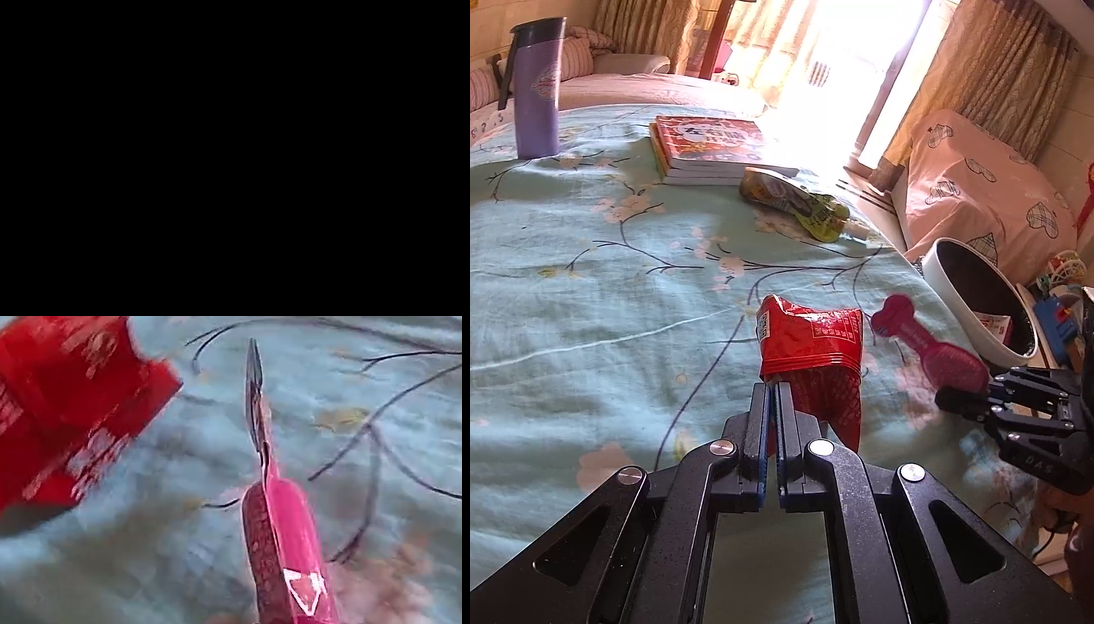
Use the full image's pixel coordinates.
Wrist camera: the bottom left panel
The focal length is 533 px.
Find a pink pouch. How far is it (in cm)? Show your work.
Pixel: (295, 585)
Edges: (244, 543), (316, 529)
Apparent size = √((316 - 244)² + (543 - 529)²) = 73 px
True size ≈ 1.5 cm
Distance = focal length · true size / apparent size = 533 · 1.5 / 73 = 11.0 cm
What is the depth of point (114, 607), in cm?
13.9
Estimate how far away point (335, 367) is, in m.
0.20
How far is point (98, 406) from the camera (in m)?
0.15
